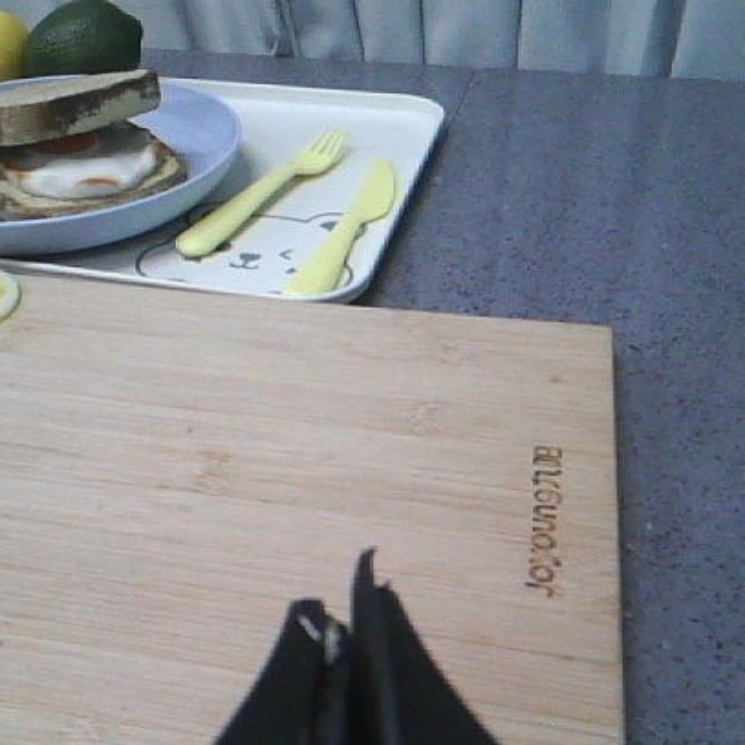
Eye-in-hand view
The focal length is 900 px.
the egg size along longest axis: 79 mm
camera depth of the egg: 470 mm
